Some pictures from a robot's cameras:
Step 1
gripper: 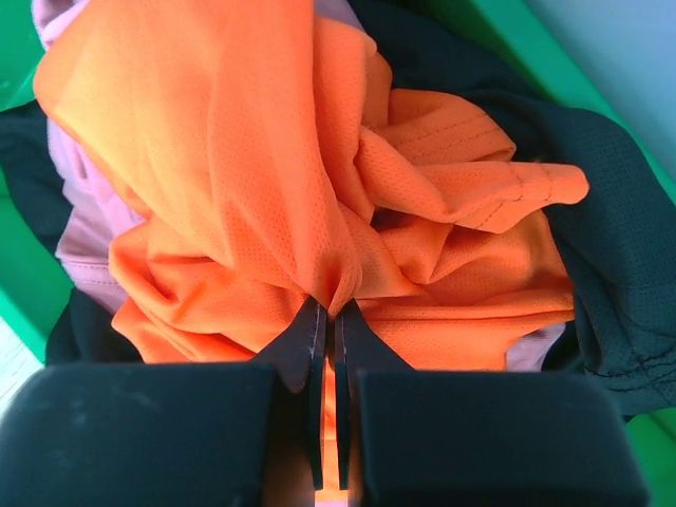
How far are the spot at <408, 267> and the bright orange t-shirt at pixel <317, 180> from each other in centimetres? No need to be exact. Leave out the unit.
5
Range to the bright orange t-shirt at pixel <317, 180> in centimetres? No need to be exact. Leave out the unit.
11
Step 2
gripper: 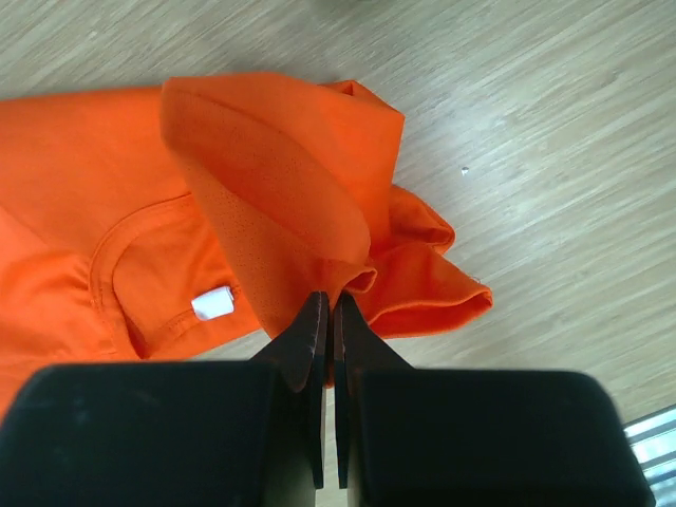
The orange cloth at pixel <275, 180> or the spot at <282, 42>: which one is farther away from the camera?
spot at <282, 42>
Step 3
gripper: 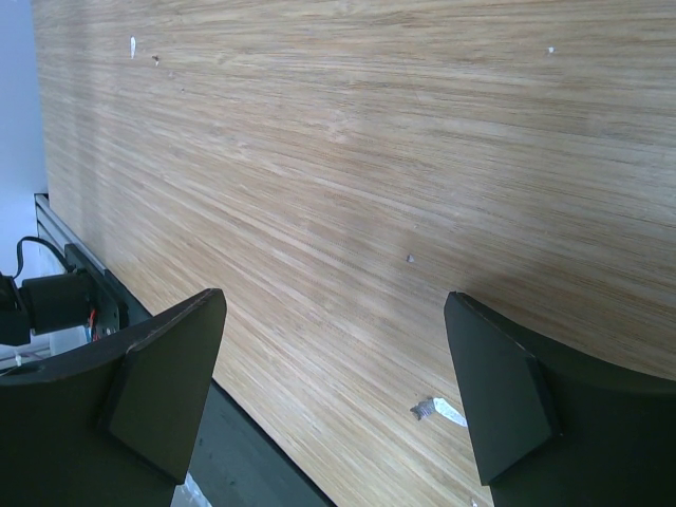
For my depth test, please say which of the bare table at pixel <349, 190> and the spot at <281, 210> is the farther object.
spot at <281, 210>
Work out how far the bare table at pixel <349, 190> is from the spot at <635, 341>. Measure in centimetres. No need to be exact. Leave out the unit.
12
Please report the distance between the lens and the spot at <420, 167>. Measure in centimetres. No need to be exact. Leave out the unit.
15
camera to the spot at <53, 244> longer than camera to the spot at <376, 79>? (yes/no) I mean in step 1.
Yes.
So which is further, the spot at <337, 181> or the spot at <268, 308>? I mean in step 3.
spot at <268, 308>
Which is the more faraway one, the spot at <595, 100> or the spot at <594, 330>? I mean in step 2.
spot at <594, 330>
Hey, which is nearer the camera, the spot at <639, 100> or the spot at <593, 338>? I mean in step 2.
spot at <639, 100>
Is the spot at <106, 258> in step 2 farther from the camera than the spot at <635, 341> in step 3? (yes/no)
Yes.
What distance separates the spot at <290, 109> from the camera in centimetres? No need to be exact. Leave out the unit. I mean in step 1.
11
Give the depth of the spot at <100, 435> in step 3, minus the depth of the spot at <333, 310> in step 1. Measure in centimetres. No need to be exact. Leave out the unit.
-4
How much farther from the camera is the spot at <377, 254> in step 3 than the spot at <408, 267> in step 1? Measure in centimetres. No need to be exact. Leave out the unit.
4
